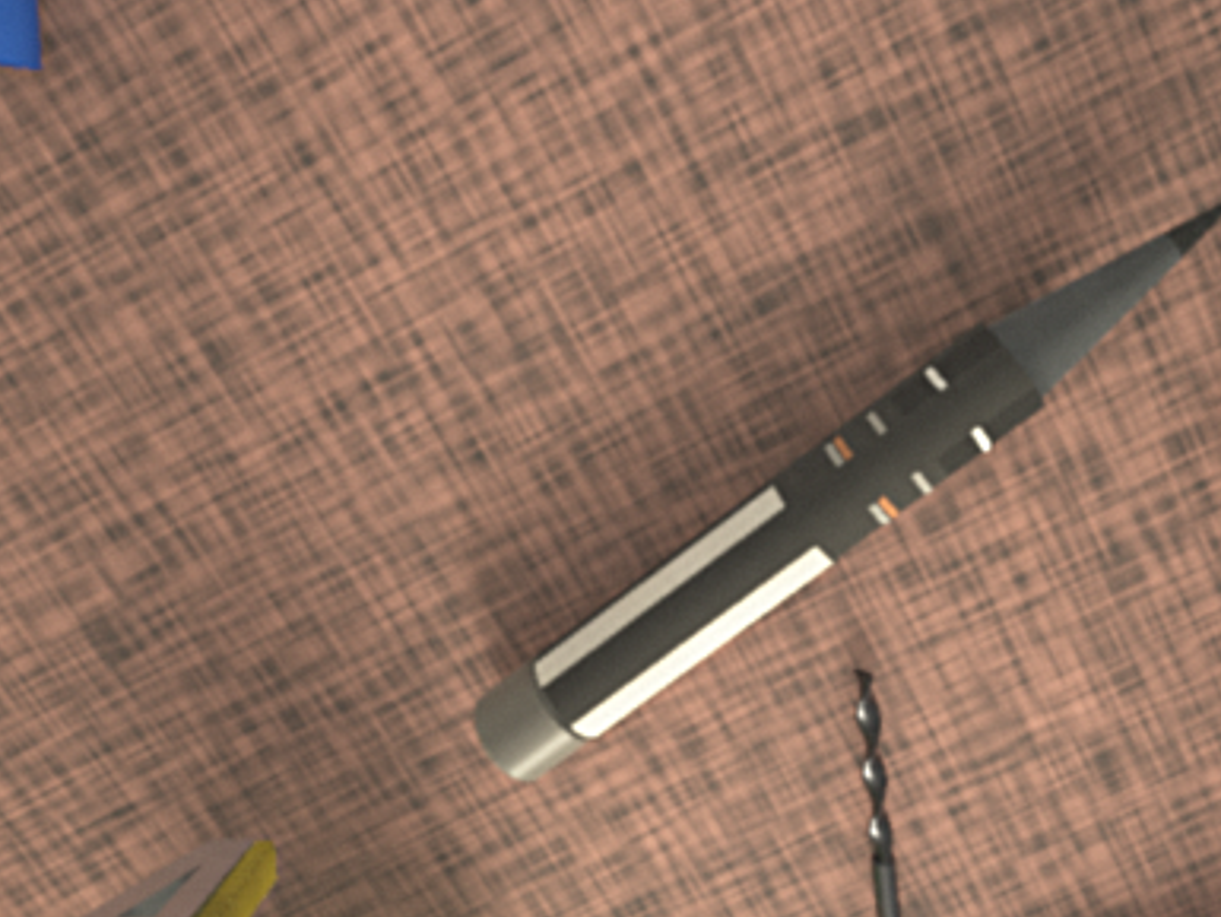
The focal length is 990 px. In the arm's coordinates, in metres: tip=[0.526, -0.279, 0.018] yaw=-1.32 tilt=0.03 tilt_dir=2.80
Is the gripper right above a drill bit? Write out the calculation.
Drill bit: pixel (883, 845)
Going straight down, the gripper lands at: (774, 700)
Offset right in the picture ≈ 0.015 m
Offset up in the picture ≈ -0.020 m
Picture right, in the arm's axes = (cos(yaw), sin(yaw)) = (cos(-1.32), sin(-1.32)) = (0.248, -0.969)
Picture up, in the arm's axes = (-sin(yaw), cos(yaw)) = (0.969, 0.248)
Move = offset right × picture right + offset up × picture up = 0.015 × (0.248, -0.969) + (-0.020) × (0.969, 0.248) = (-0.016, -0.019) m
Target = tip + move = (0.526, -0.279) + (-0.016, -0.019) = (0.510, -0.298) m
Length of the move = √((-0.016)² + (-0.019)²) = 0.025 m
Lined up (within 0.02 m)? 0.025 ≥ 0.02, so no
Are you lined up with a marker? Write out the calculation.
Marker: pixel (813, 512)
Going straight down, the gripper lands at: (774, 700)
Offset right in the picture ≈ 0.003 m
Offset up in the picture ≈ 0.032 m
Picture right, in the arm's axes = (cos(yaw), sin(yaw)) = (cos(-1.32), sin(-1.32)) = (0.248, -0.969)
Picture up, in the arm's axes = (-sin(yaw), cos(yaw)) = (0.969, 0.248)
Move = offset right × picture right + offset up × picture up = 0.003 × (0.248, -0.969) + 0.032 × (0.969, 0.248) = (0.032, 0.005) m
Target = tip + move = (0.526, -0.279) + (0.032, 0.005) = (0.558, -0.274) m
Length of the move = √(0.032² + 0.005²) = 0.032 m
Lined up (within 0.02 m)? 0.032 ≥ 0.02, so no
